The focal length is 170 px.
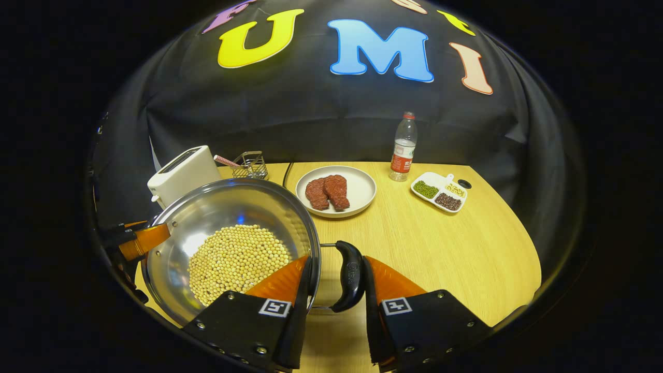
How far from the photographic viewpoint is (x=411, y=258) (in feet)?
0.87

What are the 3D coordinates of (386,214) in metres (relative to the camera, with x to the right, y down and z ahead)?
(0.126, 0.063, 0.368)

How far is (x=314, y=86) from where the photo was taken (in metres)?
0.41

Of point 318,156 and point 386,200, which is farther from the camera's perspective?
point 318,156

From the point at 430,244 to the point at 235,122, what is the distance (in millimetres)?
701

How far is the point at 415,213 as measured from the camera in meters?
0.36

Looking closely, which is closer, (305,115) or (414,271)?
(414,271)

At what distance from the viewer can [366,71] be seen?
37.6 cm

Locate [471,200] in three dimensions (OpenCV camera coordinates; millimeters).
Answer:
(426, 32, 375)

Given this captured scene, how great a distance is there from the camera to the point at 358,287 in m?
0.10

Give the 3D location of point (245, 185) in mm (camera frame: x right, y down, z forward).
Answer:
(-132, -9, 227)

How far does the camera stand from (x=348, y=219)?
36.4 centimetres

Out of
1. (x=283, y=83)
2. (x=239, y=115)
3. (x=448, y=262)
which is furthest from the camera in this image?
(x=239, y=115)

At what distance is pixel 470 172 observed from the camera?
497 millimetres

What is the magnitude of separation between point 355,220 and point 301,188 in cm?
16.6

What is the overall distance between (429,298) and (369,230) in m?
0.28

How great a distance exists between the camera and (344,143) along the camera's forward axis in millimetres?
535

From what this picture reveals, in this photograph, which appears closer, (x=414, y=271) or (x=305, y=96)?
(x=414, y=271)

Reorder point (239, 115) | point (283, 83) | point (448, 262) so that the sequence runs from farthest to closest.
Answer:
point (239, 115) → point (283, 83) → point (448, 262)

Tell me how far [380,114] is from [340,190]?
317 mm

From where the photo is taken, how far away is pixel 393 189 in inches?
17.42

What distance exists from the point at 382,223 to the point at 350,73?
0.49 metres

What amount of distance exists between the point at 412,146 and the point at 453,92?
34.0cm
